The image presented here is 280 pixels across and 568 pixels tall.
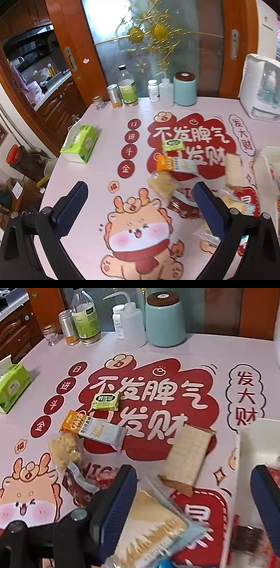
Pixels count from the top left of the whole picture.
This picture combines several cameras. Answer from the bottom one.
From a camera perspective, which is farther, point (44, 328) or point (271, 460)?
point (44, 328)

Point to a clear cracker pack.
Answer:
(151,529)

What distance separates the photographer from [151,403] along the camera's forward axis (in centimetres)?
46.9

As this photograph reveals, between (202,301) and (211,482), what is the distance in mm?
517

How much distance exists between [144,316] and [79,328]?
0.693 feet

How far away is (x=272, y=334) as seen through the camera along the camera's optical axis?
53.8cm

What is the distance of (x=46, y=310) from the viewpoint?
72.3 centimetres

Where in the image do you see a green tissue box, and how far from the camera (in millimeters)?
(6, 386), 527 millimeters

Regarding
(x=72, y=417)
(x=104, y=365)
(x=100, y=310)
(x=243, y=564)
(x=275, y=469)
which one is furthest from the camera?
(x=100, y=310)

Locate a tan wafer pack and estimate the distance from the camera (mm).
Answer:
(187,455), 366 mm

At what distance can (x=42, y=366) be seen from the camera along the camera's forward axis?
65.4cm

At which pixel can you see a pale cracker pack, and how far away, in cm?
[64, 450], 40.1 cm

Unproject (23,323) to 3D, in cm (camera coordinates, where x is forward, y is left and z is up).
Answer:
(139.8, 88.6, 70.5)

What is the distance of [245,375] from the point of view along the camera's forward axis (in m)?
0.469

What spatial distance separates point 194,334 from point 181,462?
0.414 meters

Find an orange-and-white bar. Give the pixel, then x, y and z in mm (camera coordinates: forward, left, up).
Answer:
(95, 432), at (410, 81, -8)

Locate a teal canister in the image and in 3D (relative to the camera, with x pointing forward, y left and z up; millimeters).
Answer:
(165, 319), at (520, -54, 265)

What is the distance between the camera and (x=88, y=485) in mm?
349

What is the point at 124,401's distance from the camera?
0.487 m

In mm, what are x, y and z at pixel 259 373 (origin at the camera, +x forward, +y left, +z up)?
(466, -271, 124)

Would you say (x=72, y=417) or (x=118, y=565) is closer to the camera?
(x=118, y=565)

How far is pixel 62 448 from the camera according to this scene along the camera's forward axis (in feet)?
1.325

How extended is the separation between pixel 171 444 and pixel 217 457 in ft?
0.268
